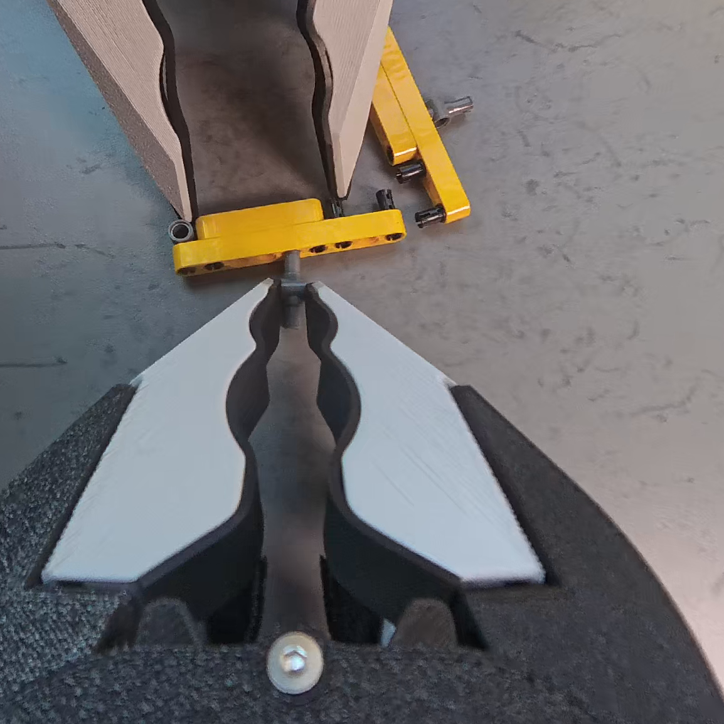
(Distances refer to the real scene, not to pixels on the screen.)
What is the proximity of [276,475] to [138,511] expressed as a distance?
8.0 centimetres

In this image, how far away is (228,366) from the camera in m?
0.097

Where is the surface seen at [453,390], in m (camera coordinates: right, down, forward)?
(0.016, 0.005, 0.098)

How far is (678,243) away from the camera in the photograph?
6.92 inches

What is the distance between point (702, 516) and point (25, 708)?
0.576ft

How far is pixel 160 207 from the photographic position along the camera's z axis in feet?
0.501

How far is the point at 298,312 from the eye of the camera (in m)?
0.153

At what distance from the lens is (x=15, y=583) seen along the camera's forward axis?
2.32 inches

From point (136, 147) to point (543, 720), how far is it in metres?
0.145

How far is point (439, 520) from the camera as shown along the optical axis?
0.074m

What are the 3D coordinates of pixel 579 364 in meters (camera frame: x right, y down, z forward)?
(0.065, 0.000, 0.166)

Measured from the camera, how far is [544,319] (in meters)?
0.166

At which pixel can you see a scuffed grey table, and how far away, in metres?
[611,123], 0.179 metres

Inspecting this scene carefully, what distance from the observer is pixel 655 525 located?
162 mm

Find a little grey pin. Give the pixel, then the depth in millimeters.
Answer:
(290, 277), 149 millimeters
